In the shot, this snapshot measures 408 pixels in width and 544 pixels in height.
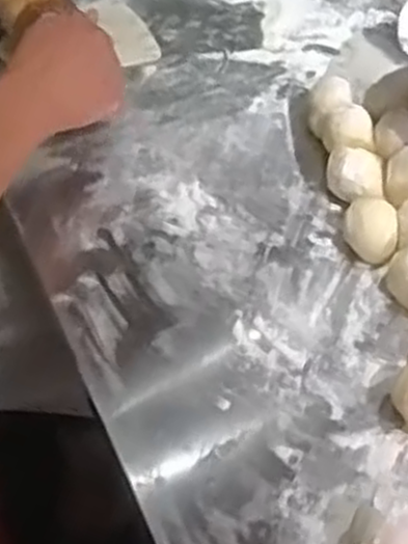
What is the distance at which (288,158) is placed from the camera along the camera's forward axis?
2.676 feet

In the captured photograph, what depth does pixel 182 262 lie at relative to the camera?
0.73 metres

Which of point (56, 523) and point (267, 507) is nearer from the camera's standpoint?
point (267, 507)

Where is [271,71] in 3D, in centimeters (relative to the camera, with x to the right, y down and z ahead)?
(7.5, -21.7, 90.6)

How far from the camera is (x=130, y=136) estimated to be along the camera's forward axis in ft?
2.72

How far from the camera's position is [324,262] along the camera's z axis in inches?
28.75

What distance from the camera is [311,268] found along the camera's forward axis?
725mm

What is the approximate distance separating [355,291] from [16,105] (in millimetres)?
314

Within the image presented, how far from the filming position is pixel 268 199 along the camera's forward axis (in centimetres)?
78.0

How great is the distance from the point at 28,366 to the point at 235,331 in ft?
1.24

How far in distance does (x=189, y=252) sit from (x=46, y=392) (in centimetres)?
36.7

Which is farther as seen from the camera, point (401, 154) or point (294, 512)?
point (401, 154)

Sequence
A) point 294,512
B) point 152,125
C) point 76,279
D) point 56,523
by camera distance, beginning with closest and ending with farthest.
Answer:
point 294,512, point 76,279, point 152,125, point 56,523

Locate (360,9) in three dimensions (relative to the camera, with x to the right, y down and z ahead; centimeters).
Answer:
(18.6, -30.8, 97.6)

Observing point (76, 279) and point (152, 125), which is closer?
point (76, 279)

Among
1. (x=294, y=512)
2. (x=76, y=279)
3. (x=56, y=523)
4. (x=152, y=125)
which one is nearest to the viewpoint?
(x=294, y=512)

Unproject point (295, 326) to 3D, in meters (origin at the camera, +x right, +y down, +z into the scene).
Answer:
(0.076, 0.046, 0.683)

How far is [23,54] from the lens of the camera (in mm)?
736

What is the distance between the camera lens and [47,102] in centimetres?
71.0

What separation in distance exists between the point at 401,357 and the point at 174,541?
236 millimetres

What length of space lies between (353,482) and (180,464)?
128 mm

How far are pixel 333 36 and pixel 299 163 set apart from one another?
0.21 meters

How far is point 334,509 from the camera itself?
0.58 meters
